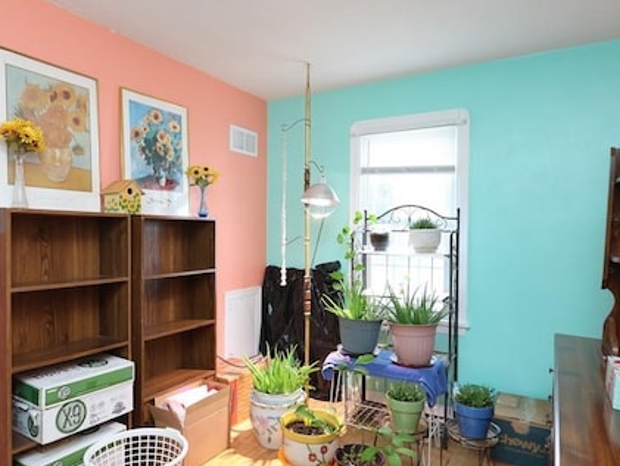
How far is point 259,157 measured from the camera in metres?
3.68

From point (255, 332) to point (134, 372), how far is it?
1.40 meters

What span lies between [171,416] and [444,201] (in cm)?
221

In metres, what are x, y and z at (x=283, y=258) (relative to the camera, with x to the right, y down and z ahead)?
(-0.23, 0.21, 3.63)

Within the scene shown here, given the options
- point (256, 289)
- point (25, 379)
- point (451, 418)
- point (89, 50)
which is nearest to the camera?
point (25, 379)

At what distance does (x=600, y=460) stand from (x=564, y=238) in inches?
75.2

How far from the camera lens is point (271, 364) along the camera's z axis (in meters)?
2.69

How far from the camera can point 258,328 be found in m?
3.64

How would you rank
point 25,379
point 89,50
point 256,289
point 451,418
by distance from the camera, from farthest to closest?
point 256,289
point 451,418
point 89,50
point 25,379

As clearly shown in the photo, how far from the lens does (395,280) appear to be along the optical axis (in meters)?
3.30

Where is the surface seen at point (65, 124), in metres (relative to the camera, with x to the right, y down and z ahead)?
(-1.24, -0.55, 2.15)

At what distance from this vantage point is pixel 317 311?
3323 millimetres

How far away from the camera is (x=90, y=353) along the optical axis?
6.92 feet

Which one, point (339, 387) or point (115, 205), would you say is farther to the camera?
point (339, 387)

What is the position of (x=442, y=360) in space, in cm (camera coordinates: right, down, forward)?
(77, 75, 264)

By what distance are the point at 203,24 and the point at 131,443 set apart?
222cm

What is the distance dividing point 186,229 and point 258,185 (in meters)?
0.95

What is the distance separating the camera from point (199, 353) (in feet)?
9.46

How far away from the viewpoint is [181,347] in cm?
289

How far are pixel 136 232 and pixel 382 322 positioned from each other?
4.73 feet

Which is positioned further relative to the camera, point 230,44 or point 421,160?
point 421,160

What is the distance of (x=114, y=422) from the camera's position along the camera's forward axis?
2225 mm
